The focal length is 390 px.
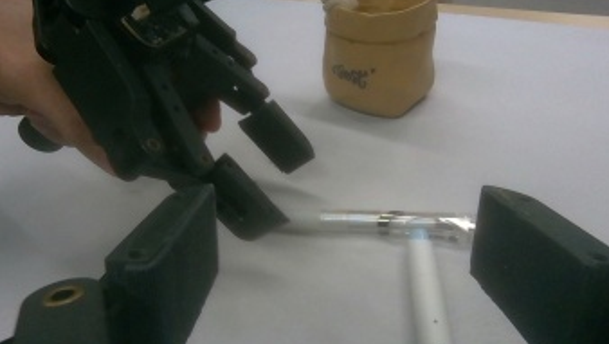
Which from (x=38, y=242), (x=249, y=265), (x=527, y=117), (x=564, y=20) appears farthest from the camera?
(x=564, y=20)

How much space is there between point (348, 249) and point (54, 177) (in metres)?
0.233

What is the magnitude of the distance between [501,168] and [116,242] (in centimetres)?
23.3

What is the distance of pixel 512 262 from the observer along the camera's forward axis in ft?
0.270

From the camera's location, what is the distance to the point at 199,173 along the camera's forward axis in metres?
0.158

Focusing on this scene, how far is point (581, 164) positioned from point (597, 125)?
48 mm

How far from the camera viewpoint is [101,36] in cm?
14.1

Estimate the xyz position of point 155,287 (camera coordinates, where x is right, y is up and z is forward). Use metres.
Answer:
(-0.025, -0.019, 0.065)

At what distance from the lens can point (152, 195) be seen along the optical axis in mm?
261

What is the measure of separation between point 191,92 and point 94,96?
63 mm

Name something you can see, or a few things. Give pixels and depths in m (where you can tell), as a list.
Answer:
- clear pen (397, 224)
- holder (382, 47): 0.259 m
- white pen (431, 317): 0.152 m

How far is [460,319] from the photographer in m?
0.162

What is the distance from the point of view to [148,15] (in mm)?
164

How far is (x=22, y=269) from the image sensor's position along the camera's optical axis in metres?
0.223

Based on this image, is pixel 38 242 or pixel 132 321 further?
pixel 38 242

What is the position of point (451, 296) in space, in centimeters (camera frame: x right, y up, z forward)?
(6.5, -5.5, 17.1)

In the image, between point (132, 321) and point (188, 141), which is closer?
point (132, 321)

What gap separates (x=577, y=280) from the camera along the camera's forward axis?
2.59 inches
